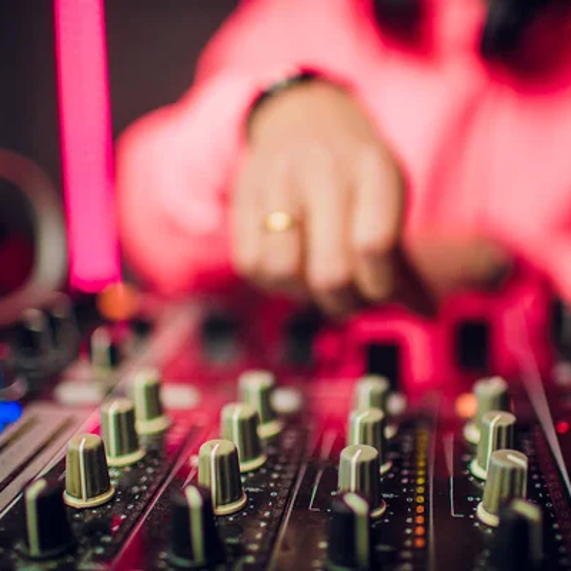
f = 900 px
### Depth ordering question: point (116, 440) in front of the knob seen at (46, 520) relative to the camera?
no

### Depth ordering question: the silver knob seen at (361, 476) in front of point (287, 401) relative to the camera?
yes

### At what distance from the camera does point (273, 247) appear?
34.1 cm

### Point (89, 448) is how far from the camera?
23.5 cm

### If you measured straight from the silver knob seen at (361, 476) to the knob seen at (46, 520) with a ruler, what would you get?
7.8 cm

